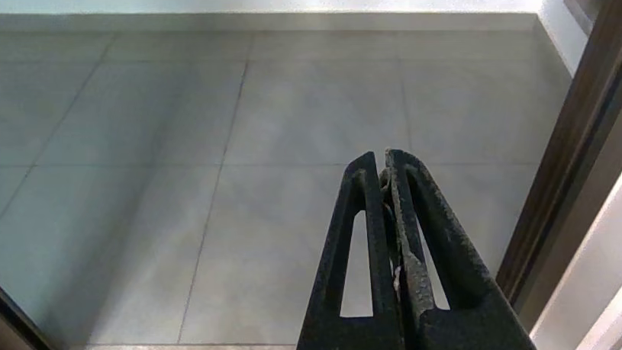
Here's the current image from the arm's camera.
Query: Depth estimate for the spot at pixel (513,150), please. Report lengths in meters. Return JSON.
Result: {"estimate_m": 1.526}
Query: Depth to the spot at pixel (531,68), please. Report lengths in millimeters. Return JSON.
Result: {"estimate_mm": 1821}
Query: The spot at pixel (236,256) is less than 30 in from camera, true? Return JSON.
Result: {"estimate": false}
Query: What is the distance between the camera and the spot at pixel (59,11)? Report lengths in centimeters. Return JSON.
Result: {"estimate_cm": 213.7}
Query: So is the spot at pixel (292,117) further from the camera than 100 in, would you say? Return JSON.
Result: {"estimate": false}
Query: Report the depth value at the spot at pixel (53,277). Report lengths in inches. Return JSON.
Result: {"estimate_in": 51.1}
